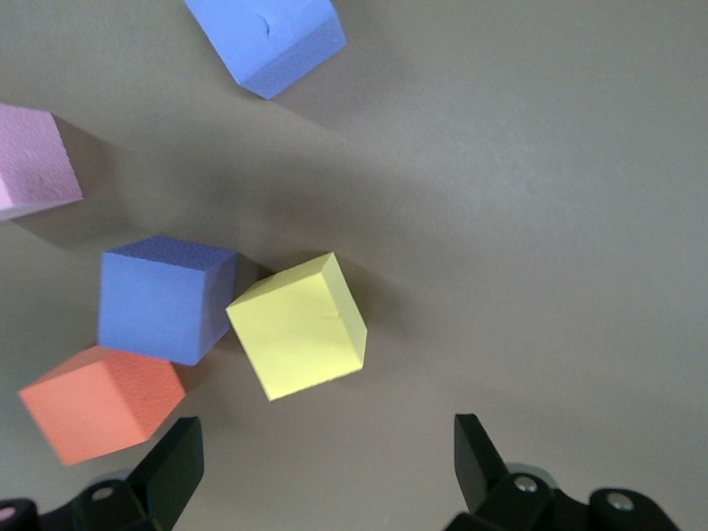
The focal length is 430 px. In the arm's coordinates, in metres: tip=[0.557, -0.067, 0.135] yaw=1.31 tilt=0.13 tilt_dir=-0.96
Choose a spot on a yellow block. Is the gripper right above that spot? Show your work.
Yellow block: at (299, 326)
Going straight down, the gripper lands at: (347, 342)
Offset right in the picture ≈ -0.027 m
Offset up in the picture ≈ 0.008 m
Picture right, in the arm's axes = (cos(yaw), sin(yaw)) = (cos(1.31), sin(1.31)) = (0.258, 0.966)
Picture up, in the arm's axes = (-sin(yaw), cos(yaw)) = (-0.966, 0.258)
Move = offset right × picture right + offset up × picture up = -0.027 × (0.258, 0.966) + 0.008 × (-0.966, 0.258) = (-0.015, -0.024) m
New position = tip + move = (0.557, -0.067) + (-0.015, -0.024) = (0.542, -0.091) m
Length of the move = √((-0.015)² + (-0.024)²) = 0.028 m
Lined up (within 0.02 m)? 0.028 ≥ 0.02, so no
